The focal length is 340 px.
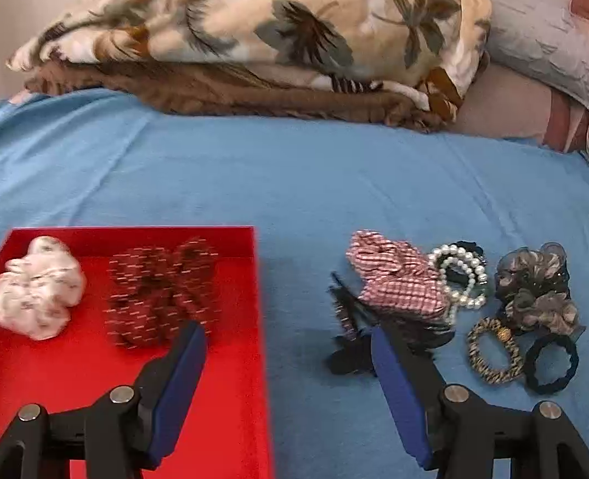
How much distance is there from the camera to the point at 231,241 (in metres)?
0.270

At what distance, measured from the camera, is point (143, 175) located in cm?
36.1

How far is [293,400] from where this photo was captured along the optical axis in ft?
0.656

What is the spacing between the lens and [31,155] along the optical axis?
0.380 metres

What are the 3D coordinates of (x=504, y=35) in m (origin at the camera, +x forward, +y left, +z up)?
(0.422, -0.366, 0.354)

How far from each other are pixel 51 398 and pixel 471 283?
35.5cm

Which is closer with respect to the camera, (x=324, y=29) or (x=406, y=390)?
(x=406, y=390)

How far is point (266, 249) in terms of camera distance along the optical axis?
29.7 cm

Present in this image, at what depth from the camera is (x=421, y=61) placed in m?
0.462

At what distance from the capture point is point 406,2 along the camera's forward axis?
1.289 ft

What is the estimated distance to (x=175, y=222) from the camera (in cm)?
31.0

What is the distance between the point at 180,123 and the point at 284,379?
40.6 cm

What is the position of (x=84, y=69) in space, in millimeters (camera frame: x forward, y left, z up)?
(485, 394, 321)

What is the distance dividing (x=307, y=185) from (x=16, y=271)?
304 mm

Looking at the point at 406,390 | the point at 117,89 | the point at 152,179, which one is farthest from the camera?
the point at 117,89

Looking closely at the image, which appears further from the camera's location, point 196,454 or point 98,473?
point 196,454

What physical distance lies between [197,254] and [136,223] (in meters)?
0.112

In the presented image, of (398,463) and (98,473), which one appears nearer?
(98,473)

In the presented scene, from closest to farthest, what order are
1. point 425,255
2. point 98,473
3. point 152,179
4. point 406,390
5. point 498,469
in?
1. point 98,473
2. point 406,390
3. point 498,469
4. point 425,255
5. point 152,179

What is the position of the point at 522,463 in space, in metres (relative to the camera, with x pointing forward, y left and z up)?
(0.053, -0.054, -0.053)

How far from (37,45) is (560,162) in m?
1.120

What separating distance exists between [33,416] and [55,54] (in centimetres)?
68.9

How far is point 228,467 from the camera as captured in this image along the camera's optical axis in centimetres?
16.2
